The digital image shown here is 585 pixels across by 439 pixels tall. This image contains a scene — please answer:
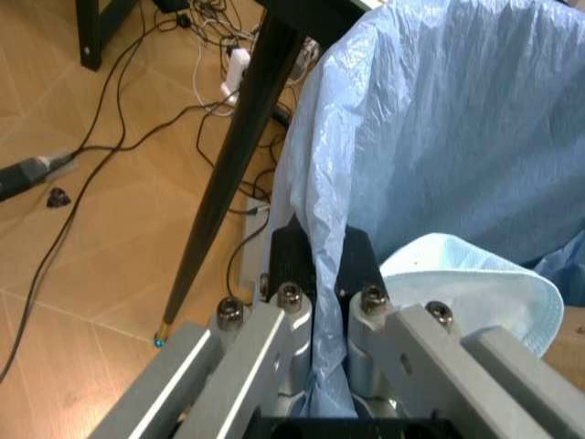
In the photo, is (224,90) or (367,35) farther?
(224,90)

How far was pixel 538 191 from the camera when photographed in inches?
7.75

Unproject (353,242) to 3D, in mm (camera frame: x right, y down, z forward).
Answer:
(25, 6, 120)

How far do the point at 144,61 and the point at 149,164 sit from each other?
1.358ft

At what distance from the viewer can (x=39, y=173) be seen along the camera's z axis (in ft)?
2.644

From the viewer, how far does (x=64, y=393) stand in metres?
0.649

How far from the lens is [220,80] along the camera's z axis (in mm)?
1346

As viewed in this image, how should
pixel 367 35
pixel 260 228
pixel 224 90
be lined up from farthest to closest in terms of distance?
1. pixel 224 90
2. pixel 260 228
3. pixel 367 35

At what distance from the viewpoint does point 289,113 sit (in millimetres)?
1408

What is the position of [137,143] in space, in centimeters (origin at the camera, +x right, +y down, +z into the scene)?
(-53.0, -20.4, 101.3)

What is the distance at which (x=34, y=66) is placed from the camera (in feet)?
3.199

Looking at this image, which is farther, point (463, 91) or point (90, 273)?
point (90, 273)

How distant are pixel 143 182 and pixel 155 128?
0.197 meters

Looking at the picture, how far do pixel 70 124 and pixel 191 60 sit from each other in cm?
55.4

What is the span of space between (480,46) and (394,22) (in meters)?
0.049

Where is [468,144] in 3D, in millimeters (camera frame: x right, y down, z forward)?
(106, -35, 177)

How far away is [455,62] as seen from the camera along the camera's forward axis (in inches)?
6.11

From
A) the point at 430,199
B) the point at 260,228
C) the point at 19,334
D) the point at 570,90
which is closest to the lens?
the point at 570,90

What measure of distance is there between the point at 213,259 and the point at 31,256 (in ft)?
1.486

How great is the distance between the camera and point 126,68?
3.737 feet

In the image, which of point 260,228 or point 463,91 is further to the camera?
point 260,228

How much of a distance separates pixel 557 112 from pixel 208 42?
59.63 inches

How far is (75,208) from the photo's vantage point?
0.829 meters
